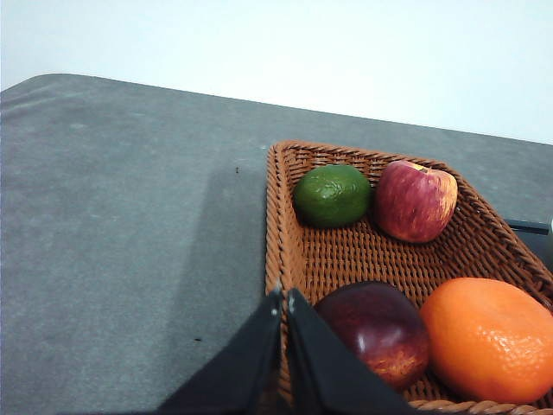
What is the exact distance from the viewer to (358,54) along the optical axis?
2.211 ft

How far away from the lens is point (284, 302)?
132 mm

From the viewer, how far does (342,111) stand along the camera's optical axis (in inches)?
28.66

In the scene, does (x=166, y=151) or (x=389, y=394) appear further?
(x=166, y=151)

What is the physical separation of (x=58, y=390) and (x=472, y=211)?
33.4 centimetres

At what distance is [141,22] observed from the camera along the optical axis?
0.639m

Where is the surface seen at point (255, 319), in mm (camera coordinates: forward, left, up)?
(104, 9, -30)

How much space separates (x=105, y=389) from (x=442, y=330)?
191 mm

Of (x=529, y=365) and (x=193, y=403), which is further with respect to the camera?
(x=529, y=365)

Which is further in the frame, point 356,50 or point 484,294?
point 356,50

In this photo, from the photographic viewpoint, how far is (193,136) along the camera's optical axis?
53.9 cm

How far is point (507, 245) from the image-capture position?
0.305 metres

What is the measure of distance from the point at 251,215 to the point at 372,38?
1.427 ft

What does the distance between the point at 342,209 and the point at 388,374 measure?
0.172 metres

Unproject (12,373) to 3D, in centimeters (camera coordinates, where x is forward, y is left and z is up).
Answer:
(21.6, 15.2, -9.2)

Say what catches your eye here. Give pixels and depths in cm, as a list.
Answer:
- egg (378, 329): 19.6 cm
- red-yellow apple (416, 199): 33.3 cm
- wicker basket (278, 225): 26.8 cm
- big orange fruit (488, 340): 20.8 cm

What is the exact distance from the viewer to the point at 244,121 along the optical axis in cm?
62.1

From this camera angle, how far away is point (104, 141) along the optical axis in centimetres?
48.0
